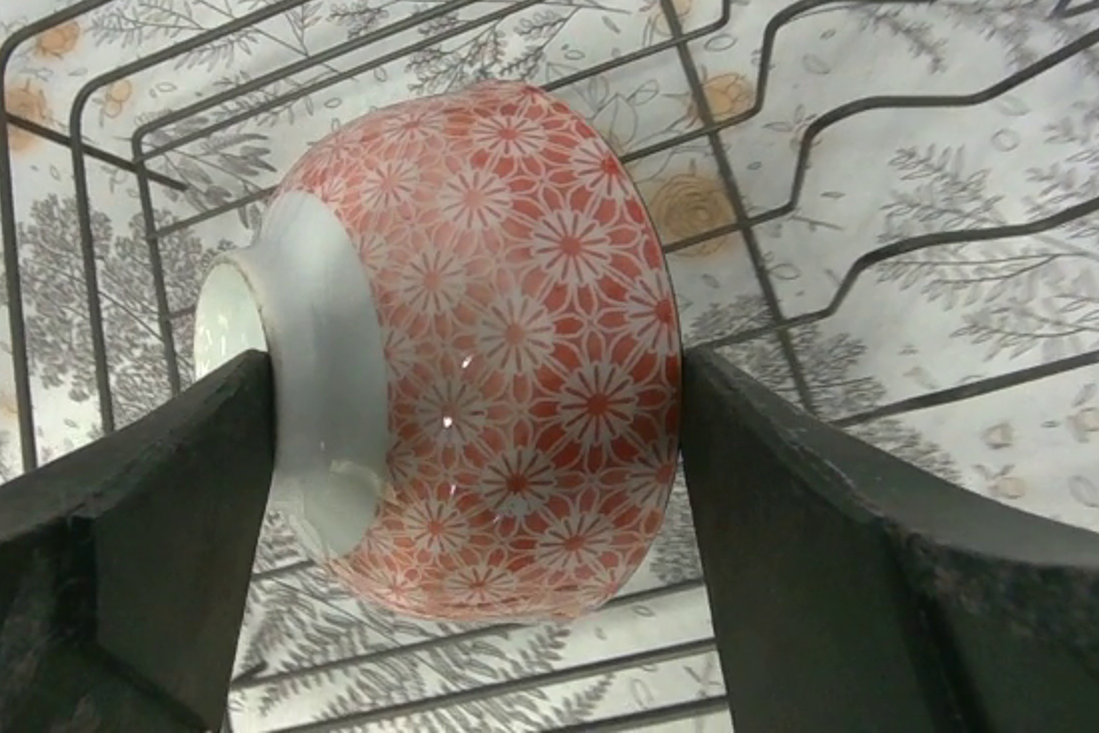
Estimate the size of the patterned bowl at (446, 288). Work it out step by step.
Actual size ≈ 8.9 cm
Edges: (327, 137), (610, 594)
Size in the image = √((610 − 327)² + (594 − 137)²) = 538 px
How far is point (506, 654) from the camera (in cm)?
26.5
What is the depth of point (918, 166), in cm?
26.0
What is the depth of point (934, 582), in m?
0.06
